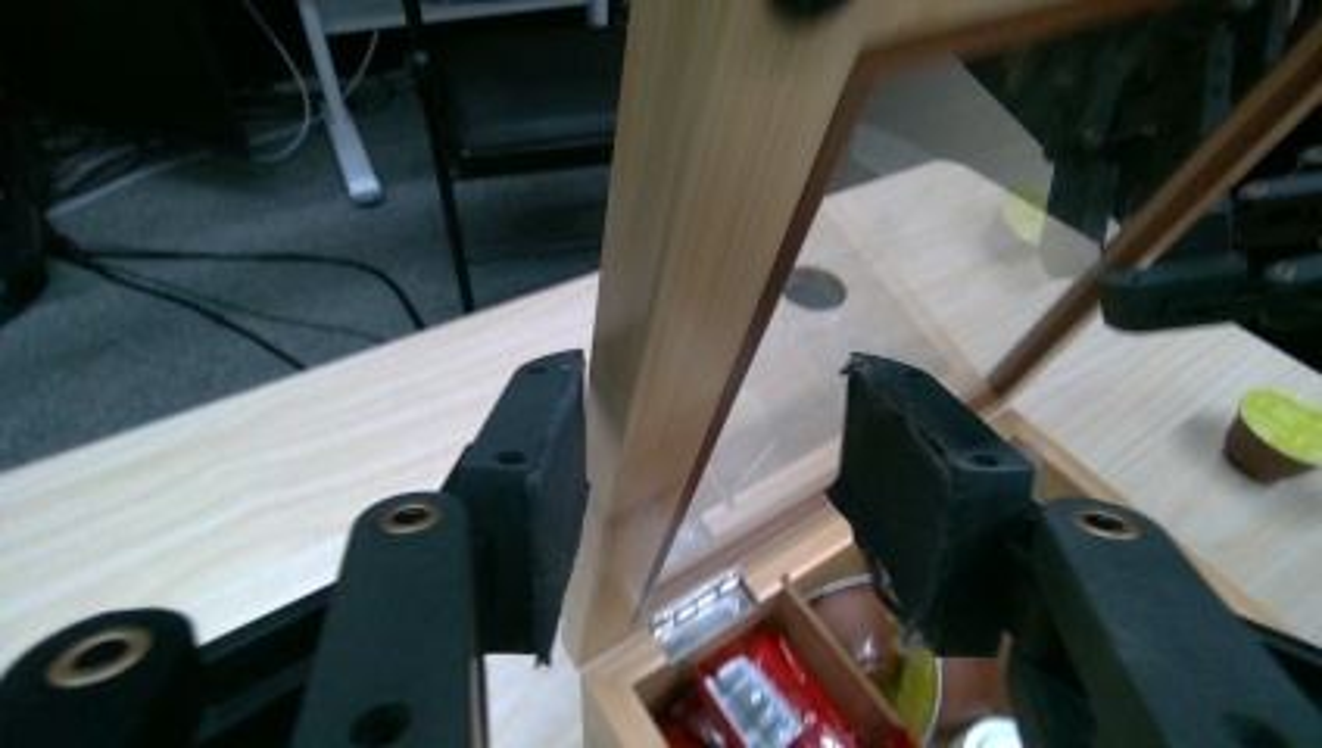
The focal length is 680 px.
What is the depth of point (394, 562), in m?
0.061
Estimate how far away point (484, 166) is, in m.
1.057
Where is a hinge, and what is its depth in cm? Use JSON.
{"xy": [712, 606], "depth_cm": 24.0}
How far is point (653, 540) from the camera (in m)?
0.170
